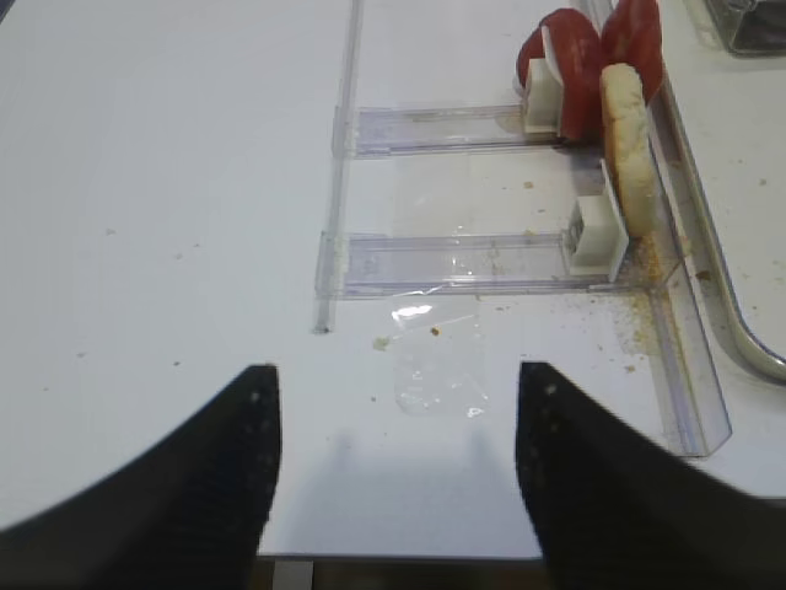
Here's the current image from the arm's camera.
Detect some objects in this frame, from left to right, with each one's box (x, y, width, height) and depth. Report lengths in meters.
- clear acrylic tray: [316, 0, 415, 456]; 0.358 m
- red tomato slice: [517, 9, 88, 131]; 0.327 m
- white plastic block: [569, 160, 60, 123]; 0.285 m
- bread slice: [601, 64, 56, 173]; 0.263 m
- red tomato slice: [601, 0, 63, 103]; 0.337 m

